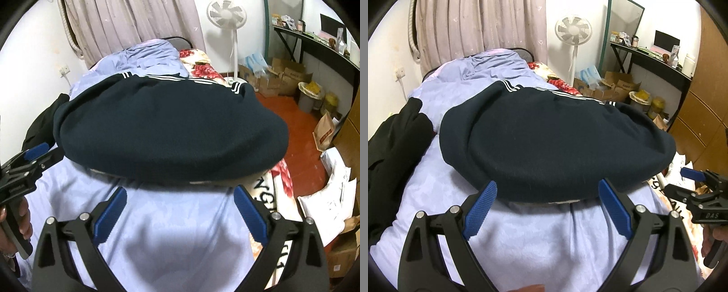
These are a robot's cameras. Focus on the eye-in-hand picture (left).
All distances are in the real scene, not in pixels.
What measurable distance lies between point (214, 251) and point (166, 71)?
24.40 inches

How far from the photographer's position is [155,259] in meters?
0.15

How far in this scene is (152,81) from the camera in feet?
1.10

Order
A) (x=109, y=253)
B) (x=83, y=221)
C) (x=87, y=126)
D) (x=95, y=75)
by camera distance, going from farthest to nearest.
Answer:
(x=95, y=75), (x=87, y=126), (x=109, y=253), (x=83, y=221)

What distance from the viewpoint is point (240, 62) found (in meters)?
1.16

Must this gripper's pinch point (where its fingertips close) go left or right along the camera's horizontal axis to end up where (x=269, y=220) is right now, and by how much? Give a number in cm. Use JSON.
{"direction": "right", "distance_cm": 5.4}

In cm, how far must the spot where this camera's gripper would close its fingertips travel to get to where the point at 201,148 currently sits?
5.6

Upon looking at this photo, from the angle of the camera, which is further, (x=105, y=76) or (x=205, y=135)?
(x=105, y=76)

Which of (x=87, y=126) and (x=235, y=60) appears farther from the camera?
(x=235, y=60)

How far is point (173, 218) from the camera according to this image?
0.18m

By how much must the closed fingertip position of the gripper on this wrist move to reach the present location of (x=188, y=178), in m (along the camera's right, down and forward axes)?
(0.010, 0.001, 0.051)

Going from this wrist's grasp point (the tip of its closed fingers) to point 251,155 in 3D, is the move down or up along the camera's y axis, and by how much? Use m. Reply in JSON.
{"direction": "up", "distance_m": 0.030}

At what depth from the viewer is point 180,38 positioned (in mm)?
955

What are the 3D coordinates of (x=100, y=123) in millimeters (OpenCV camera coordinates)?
(-155, -51, 228)

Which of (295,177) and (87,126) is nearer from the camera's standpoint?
(87,126)

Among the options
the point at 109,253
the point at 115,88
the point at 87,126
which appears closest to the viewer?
the point at 109,253

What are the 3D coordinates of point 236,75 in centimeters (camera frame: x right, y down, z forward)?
(58.2, -77.8, 120.4)

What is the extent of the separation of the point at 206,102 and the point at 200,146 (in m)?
0.12

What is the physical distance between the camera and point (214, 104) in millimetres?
238

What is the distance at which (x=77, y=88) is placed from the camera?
2.124ft

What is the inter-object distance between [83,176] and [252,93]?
43.4cm

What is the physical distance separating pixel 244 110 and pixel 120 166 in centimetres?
20.4

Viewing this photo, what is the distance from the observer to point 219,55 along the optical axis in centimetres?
114.0

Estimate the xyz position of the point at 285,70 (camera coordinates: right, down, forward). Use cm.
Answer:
(97.1, -74.0, 82.0)

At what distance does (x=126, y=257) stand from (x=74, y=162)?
0.868 ft

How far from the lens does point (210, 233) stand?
0.534ft

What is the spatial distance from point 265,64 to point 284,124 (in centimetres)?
136.2
